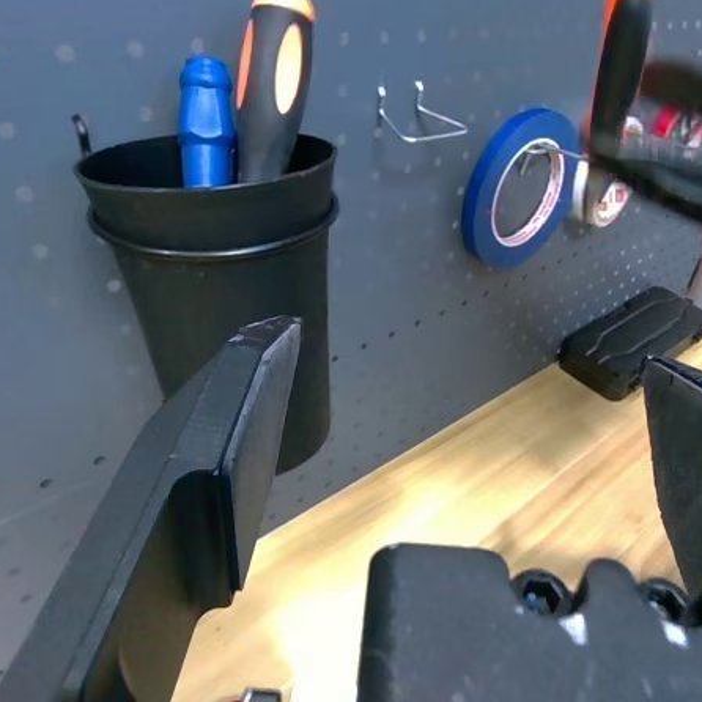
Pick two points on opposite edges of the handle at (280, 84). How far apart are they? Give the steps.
Actual size ≈ 2.6 cm
Edge pixels: (238, 80), (308, 88)
Size in pixels = √((308 - 238)² + (88 - 80)²) = 70 px
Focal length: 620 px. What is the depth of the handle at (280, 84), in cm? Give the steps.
Distance from the camera = focal length · actual size / size in pixels = 620 · 2.6 / 70 = 23.0 cm
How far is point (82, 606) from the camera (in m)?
0.063
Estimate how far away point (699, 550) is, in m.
0.094
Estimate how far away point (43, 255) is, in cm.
25.0
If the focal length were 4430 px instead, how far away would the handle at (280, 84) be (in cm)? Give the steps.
Distance from the camera = focal length · actual size / size in pixels = 4430 · 2.6 / 70 = 164.5 cm
